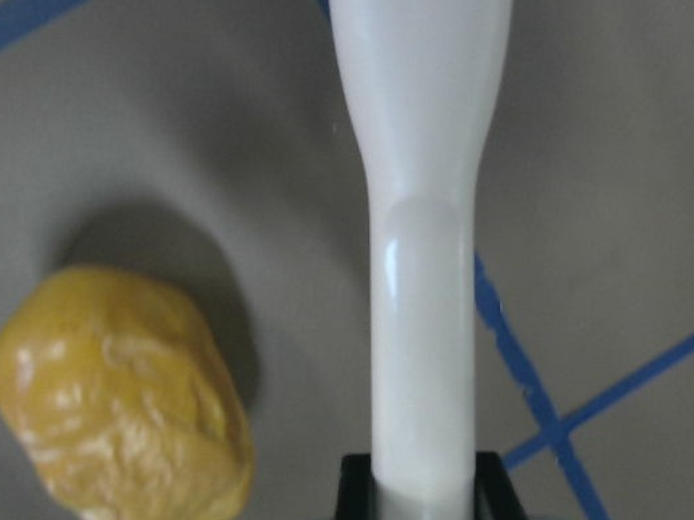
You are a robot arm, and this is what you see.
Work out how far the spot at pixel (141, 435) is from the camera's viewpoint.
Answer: about 0.166 m
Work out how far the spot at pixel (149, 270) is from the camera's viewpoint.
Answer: about 0.207 m
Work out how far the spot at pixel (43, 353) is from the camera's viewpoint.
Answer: about 0.160 m
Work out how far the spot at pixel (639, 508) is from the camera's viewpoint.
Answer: about 0.298 m
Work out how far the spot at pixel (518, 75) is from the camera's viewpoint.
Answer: about 0.211 m
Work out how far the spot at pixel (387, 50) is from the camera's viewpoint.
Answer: about 0.132 m
